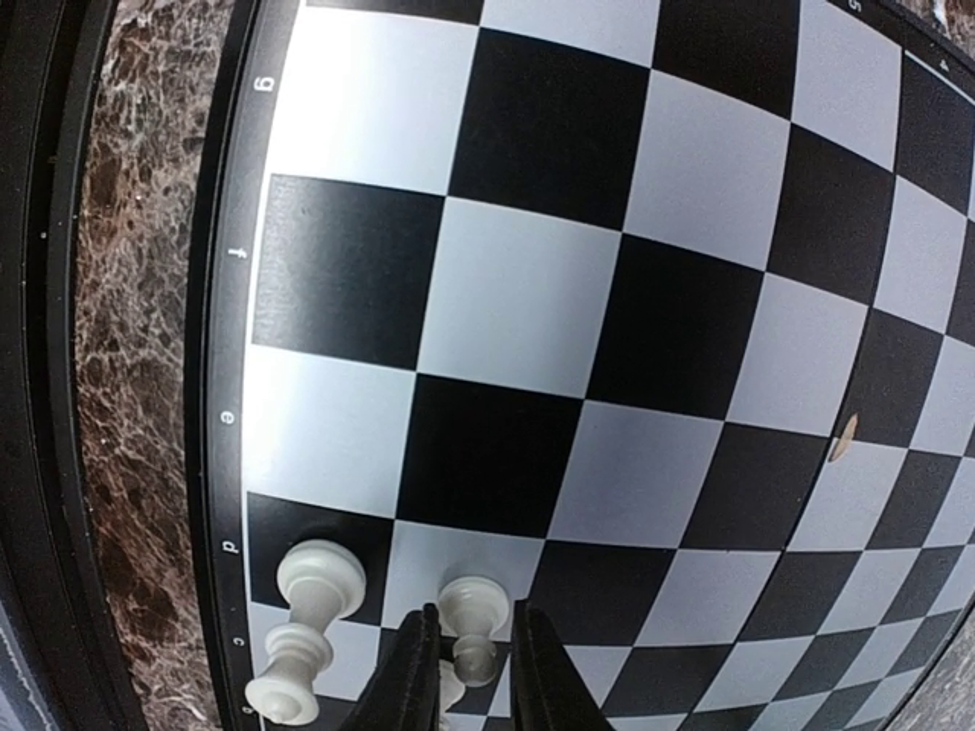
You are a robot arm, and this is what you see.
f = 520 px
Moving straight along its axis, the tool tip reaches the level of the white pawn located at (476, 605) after 7 mm.
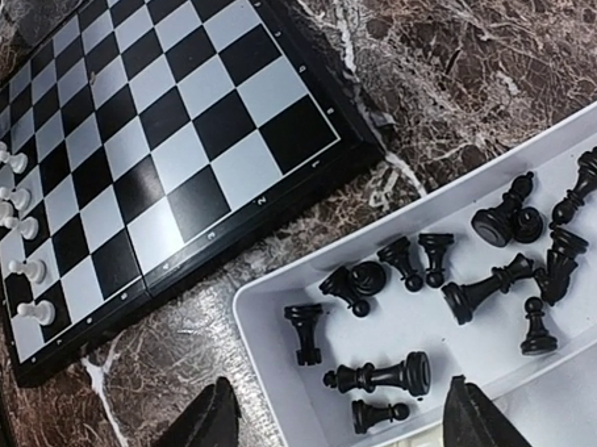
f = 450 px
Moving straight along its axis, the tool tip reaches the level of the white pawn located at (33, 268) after 129 mm.
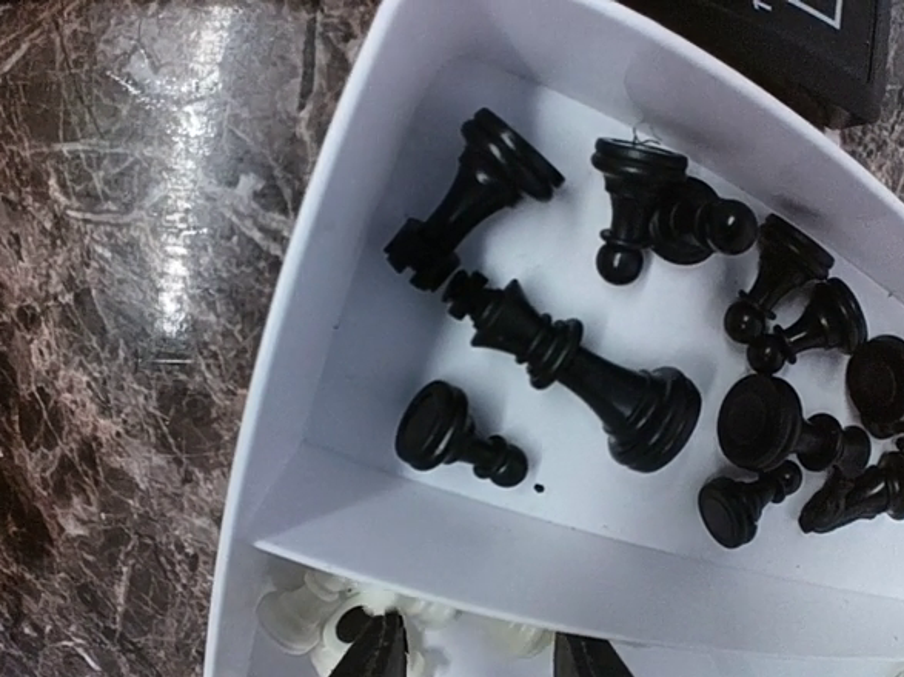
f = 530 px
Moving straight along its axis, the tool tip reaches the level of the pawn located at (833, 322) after 18 mm.
